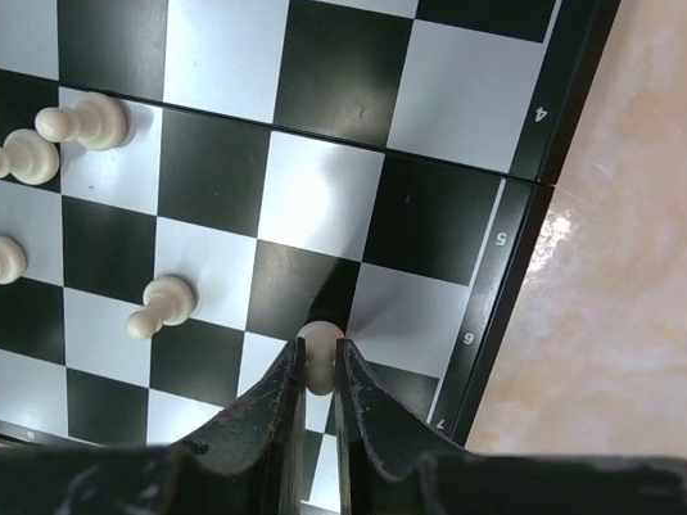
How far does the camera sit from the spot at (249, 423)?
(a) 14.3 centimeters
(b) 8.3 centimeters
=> b
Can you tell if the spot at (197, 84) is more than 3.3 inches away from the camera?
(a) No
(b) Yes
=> b
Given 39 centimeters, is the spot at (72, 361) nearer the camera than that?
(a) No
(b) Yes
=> b
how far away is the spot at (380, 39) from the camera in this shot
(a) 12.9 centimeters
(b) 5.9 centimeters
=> a
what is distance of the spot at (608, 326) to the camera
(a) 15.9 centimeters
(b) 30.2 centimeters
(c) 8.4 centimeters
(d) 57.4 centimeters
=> a
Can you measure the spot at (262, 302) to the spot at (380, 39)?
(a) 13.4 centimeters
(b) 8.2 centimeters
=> b
